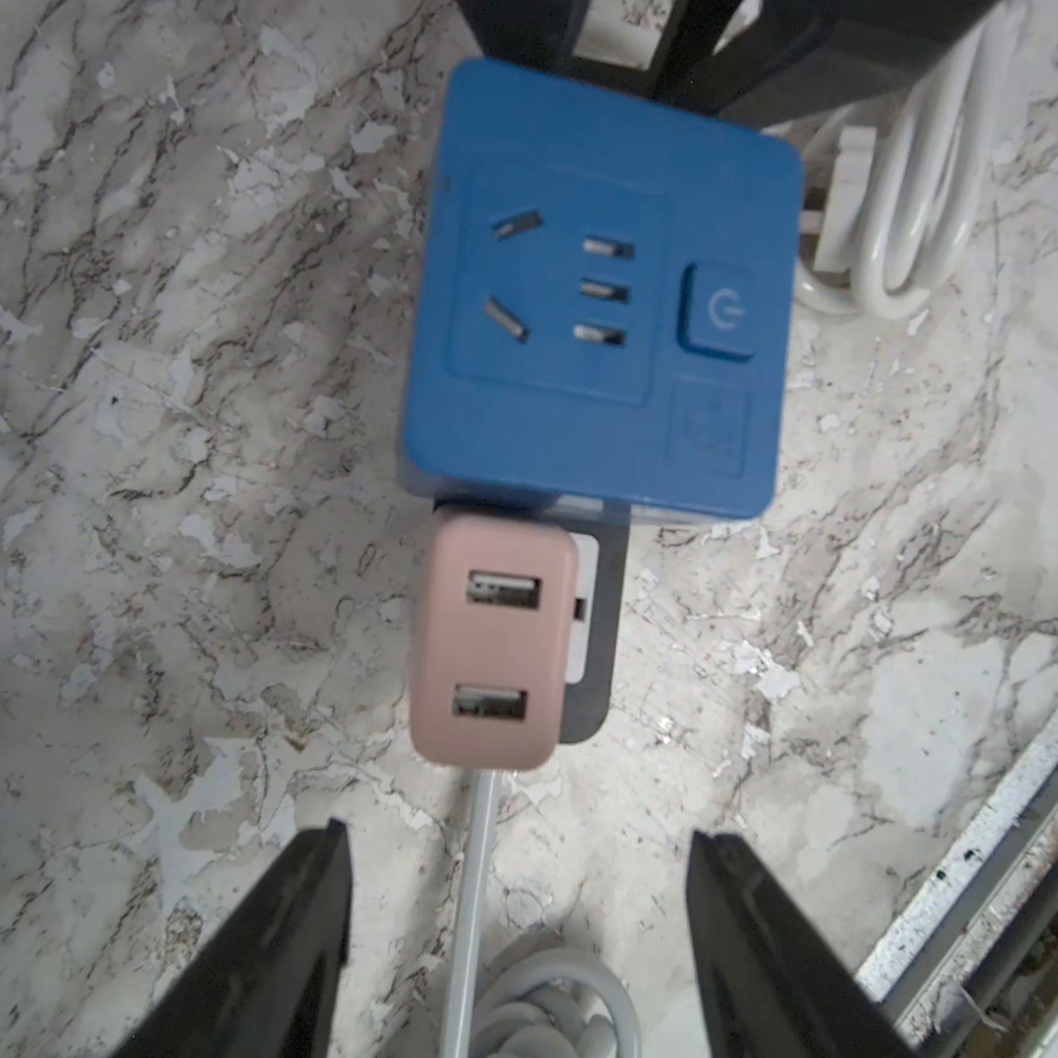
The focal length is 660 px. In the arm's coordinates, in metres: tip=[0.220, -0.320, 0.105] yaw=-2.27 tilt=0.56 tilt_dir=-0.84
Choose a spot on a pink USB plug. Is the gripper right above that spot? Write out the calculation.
Pink USB plug: pixel (492, 644)
Where the gripper would land: (485, 706)
Offset right in the picture ≈ -0.002 m
Offset up in the picture ≈ 0.027 m
Picture right, in the arm's axes = (cos(yaw), sin(yaw)) = (cos(-2.27), sin(-2.27)) = (-0.644, -0.765)
Picture up, in the arm's axes = (-sin(yaw), cos(yaw)) = (0.765, -0.644)
Move = offset right × picture right + offset up × picture up = -0.002 × (-0.644, -0.765) + 0.027 × (0.765, -0.644) = (0.022, -0.016) m
Goal = tip + move = (0.220, -0.320) + (0.022, -0.016) = (0.242, -0.336) m
Length of the move = √(0.022² + (-0.016)²) = 0.027 m
Lined up (within 0.02 m)? 0.027 ≥ 0.02, so no
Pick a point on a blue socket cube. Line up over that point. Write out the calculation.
Blue socket cube: pixel (592, 299)
Where the gripper would land: (485, 706)
Offset right in the picture ≈ 0.011 m
Offset up in the picture ≈ 0.075 m
Picture right, in the arm's axes = (cos(yaw), sin(yaw)) = (cos(-2.27), sin(-2.27)) = (-0.644, -0.765)
Picture up, in the arm's axes = (-sin(yaw), cos(yaw)) = (0.765, -0.644)
Move = offset right × picture right + offset up × picture up = 0.011 × (-0.644, -0.765) + 0.075 × (0.765, -0.644) = (0.050, -0.057) m
Goal = tip + move = (0.220, -0.320) + (0.050, -0.057) = (0.270, -0.377) m
Length of the move = √(0.050² + (-0.057)²) = 0.076 m
Lined up already (within 0.02 m)? 0.076 ≥ 0.02, so no
